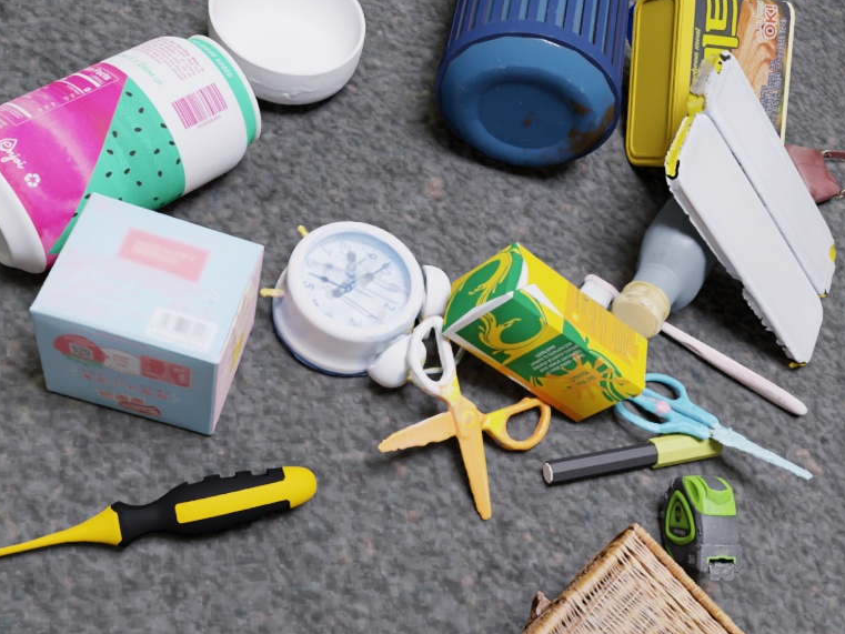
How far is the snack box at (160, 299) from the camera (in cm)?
55.3
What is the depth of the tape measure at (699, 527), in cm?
61.7
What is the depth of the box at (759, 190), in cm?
70.7
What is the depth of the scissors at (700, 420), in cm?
66.2
